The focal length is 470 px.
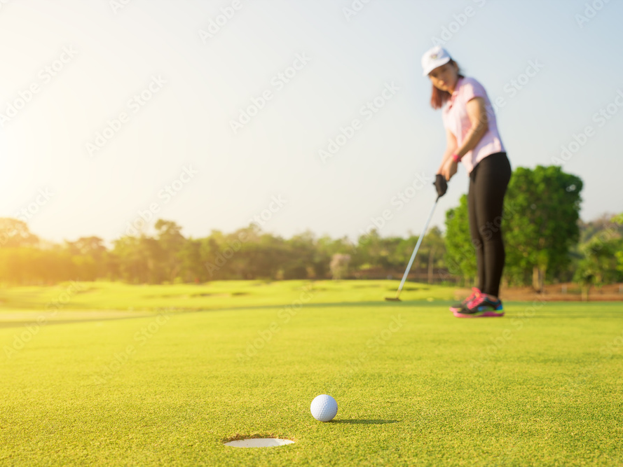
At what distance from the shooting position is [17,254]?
35.9 metres

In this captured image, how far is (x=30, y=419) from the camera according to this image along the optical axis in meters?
2.26

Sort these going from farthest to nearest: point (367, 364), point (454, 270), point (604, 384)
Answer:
point (454, 270)
point (367, 364)
point (604, 384)

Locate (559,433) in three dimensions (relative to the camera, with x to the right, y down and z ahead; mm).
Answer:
(1013, 819, 1928)

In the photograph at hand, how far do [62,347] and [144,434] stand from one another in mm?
4014

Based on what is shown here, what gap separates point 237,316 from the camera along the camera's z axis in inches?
402

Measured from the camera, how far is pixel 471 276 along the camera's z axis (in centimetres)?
3659

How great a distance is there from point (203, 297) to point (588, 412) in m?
31.6

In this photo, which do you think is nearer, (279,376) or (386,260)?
(279,376)

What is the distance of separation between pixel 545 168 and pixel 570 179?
74.6 inches

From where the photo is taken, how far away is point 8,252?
35262mm

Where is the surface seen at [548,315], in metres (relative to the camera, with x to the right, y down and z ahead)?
(4.64, 1.61, 9.24)

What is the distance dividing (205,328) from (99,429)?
5.54 metres

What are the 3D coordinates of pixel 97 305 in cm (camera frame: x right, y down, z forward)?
(-1265, 428, 2789)

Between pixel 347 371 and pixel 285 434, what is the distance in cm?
142

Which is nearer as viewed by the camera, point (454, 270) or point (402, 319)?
point (402, 319)

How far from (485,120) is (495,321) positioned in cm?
376

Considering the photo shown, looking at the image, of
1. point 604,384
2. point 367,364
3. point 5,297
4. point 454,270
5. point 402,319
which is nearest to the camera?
point 604,384

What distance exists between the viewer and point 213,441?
74.5 inches

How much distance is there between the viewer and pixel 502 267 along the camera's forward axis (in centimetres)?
461

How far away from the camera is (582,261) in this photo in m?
42.1

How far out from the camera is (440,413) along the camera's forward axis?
2206mm
